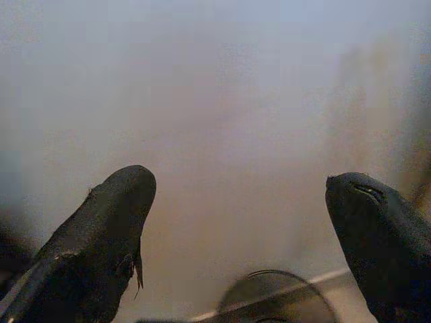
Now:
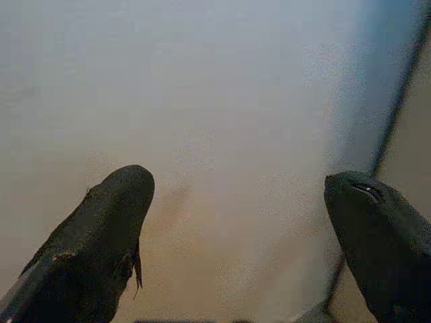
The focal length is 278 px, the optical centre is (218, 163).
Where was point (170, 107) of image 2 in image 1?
[279, 34]
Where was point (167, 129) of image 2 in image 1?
[275, 50]
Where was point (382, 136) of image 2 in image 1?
out of view
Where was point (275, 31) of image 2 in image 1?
out of view
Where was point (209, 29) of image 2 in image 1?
out of view
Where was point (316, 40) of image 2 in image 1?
out of view
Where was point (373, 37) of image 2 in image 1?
out of view
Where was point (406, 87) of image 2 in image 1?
out of view
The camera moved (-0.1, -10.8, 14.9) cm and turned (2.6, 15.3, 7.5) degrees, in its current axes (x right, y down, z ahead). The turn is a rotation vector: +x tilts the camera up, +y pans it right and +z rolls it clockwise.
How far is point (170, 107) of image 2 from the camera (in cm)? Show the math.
Same point in image 1: (279, 34)
Lens distortion: small
With the camera's turn undone = (279, 34) rotated by (-2.6, -15.3, -7.5) degrees = (188, 49)
Parallax in y = 49 - 107 = -58 px
Pixels from centre = 49 - 163 = -114 px
Depth = (focal length * move down - pixels from centre * move ahead) / parallax = (278 * (-10.8) - (-114) * 14.9) / (-58) = (-3002.4 - (-1698.6)) / (-58) = -1303.8 / (-58) = 22.5 cm
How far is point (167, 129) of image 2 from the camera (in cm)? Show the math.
Same point in image 1: (275, 50)
Lens distortion: small
With the camera's turn undone = (275, 50) rotated by (-2.6, -15.3, -7.5) degrees = (186, 64)
Parallax in y = 64 - 129 = -65 px
Pixels from centre = 64 - 163 = -99 px
Depth = (focal length * move down - pixels from centre * move ahead) / parallax = (278 * (-10.8) - (-99) * 14.9) / (-65) = (-3002.4 - (-1475.1)) / (-65) = -1527.3 / (-65) = 23.5 cm
